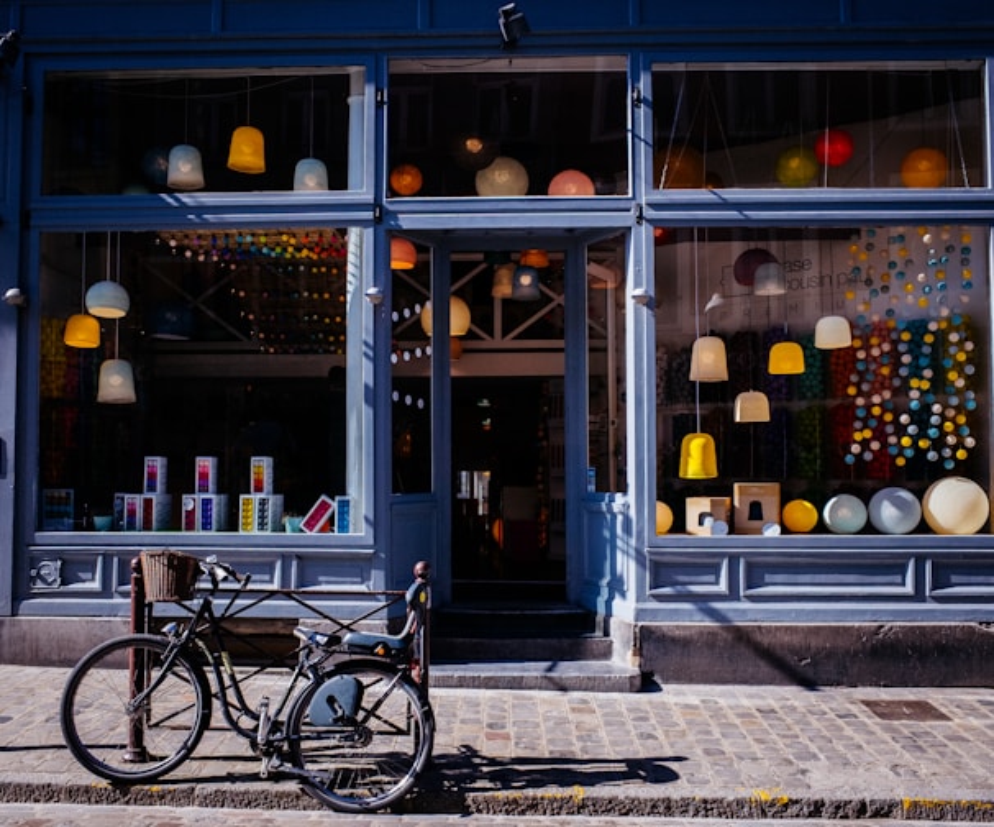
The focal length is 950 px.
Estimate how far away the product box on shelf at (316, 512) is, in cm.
795.7
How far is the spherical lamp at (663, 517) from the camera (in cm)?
776.6
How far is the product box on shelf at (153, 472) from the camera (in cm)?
821.1
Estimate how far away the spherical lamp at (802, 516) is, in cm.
784.0
